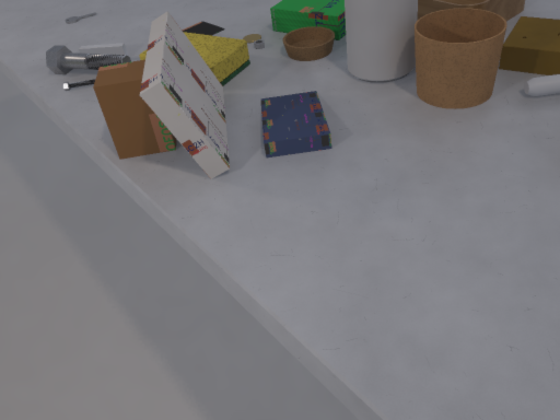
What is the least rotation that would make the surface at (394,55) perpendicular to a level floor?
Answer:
0 deg
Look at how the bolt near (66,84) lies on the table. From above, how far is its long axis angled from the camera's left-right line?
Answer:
8 deg
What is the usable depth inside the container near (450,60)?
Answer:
6 cm
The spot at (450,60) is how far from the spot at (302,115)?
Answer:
14 cm
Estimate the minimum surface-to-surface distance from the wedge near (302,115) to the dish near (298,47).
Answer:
7 cm
